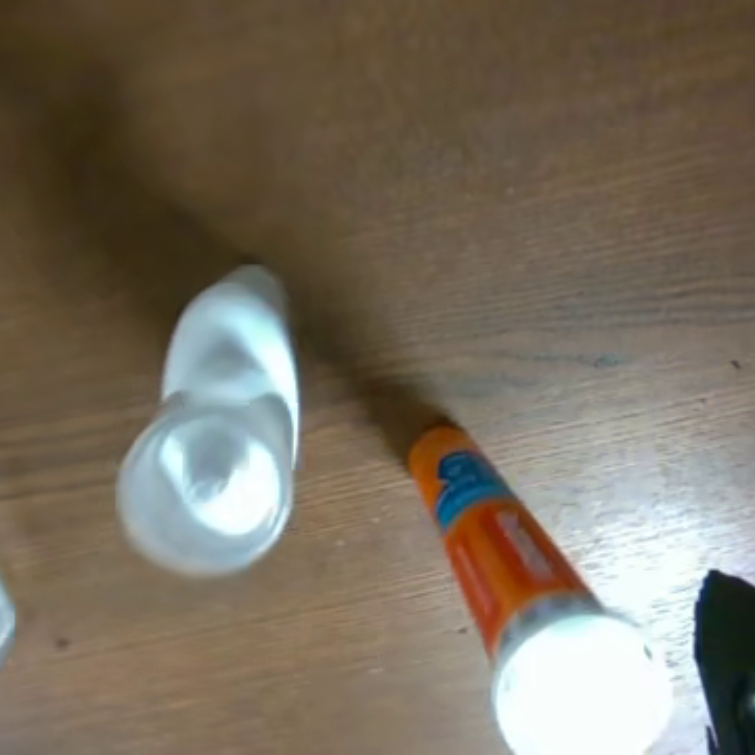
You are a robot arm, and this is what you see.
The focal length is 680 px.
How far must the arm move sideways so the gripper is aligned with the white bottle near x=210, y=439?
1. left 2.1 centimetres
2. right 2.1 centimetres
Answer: 1.
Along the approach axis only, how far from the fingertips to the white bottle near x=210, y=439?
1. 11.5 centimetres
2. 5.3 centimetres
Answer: 2.
